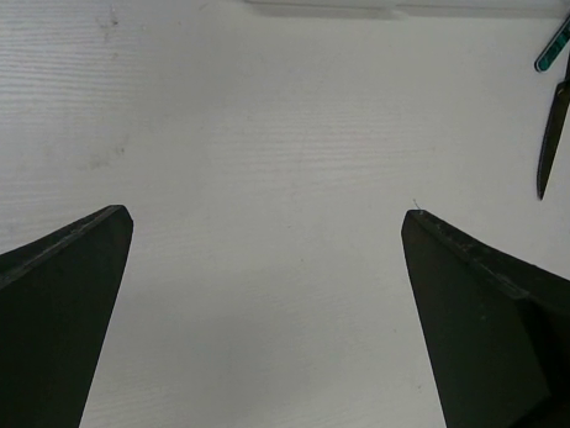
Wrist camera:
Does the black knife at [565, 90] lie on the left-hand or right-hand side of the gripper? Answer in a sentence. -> Relative to my fingers, the black knife at [565, 90] is on my right.
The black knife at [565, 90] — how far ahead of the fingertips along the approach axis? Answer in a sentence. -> Along where the gripper points, the separation between its tips and the black knife at [565, 90] is 0.270 m.
